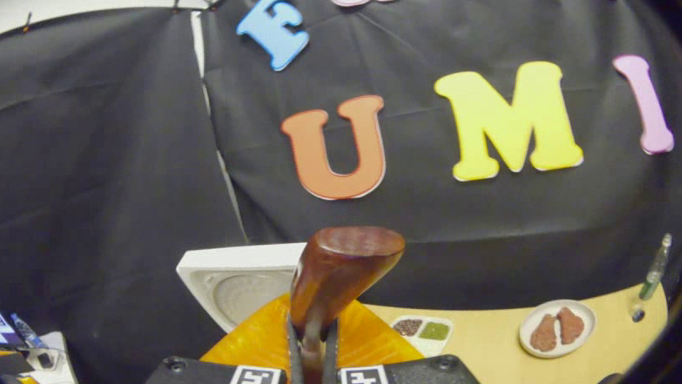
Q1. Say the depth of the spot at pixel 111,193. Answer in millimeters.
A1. 760 mm

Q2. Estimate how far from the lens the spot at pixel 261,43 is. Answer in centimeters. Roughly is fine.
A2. 75 cm

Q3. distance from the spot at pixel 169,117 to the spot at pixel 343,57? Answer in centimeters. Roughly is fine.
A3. 63 cm

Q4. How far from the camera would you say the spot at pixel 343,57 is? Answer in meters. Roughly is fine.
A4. 0.70 m

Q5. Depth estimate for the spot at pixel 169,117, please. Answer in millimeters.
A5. 774 mm

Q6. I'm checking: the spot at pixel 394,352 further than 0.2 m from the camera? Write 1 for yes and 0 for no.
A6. 0

